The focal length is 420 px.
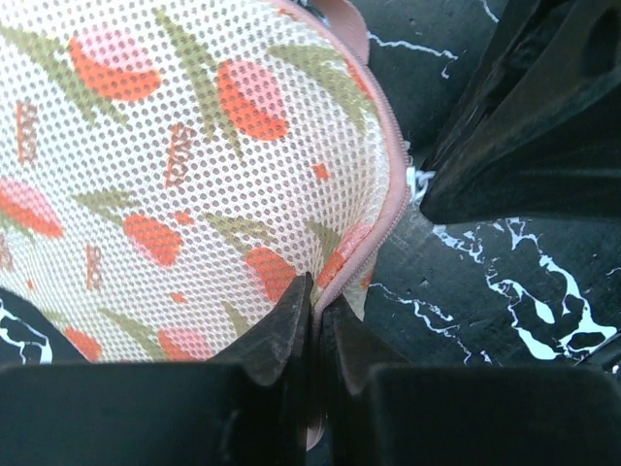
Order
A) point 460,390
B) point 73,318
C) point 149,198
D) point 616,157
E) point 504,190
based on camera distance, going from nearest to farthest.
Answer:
point 460,390, point 616,157, point 504,190, point 149,198, point 73,318

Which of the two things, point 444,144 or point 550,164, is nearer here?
point 550,164

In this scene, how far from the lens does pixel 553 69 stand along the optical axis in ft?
0.223

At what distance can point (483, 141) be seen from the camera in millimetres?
92

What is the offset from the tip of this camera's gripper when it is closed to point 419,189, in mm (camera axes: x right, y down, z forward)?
(30, -33, -25)

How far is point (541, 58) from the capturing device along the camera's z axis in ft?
0.236

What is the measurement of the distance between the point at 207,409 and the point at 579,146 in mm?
88

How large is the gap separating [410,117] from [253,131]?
0.273 feet

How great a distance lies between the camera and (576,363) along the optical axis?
210mm

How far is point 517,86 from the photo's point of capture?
0.080 meters

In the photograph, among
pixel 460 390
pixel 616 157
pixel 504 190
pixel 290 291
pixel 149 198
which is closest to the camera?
pixel 460 390

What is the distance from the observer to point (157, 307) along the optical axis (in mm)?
168

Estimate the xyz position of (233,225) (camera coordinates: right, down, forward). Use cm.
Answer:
(-2.7, -0.3, 15.0)

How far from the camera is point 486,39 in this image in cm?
18.1

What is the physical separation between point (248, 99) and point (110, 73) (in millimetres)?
47

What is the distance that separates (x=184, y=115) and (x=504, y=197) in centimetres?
10.3

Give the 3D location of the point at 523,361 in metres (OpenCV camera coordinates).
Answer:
(0.110, 0.067, 0.212)

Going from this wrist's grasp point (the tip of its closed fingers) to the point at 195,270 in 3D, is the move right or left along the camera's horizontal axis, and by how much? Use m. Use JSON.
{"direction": "left", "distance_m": 0.045}

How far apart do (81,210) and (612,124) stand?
164mm

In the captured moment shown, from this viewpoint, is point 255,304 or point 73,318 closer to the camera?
point 255,304

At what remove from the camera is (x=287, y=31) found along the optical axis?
12.9 cm

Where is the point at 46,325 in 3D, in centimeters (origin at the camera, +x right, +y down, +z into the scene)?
(-14.0, 4.9, 22.4)

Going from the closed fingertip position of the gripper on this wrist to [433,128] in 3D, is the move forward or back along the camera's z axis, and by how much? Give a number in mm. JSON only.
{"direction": "forward", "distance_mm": 41}

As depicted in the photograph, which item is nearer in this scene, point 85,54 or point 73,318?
point 85,54

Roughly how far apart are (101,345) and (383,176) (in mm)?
141

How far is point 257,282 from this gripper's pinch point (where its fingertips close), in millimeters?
23

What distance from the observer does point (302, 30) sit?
12.7 cm
